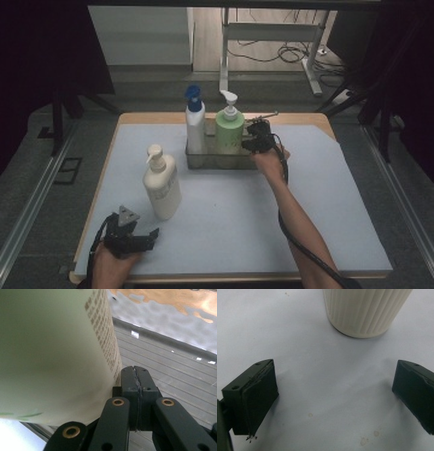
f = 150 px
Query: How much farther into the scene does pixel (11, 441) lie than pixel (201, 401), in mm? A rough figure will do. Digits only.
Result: 22
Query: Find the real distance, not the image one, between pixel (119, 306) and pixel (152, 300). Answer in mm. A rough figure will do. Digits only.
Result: 49
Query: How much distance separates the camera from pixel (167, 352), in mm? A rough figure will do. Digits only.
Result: 173
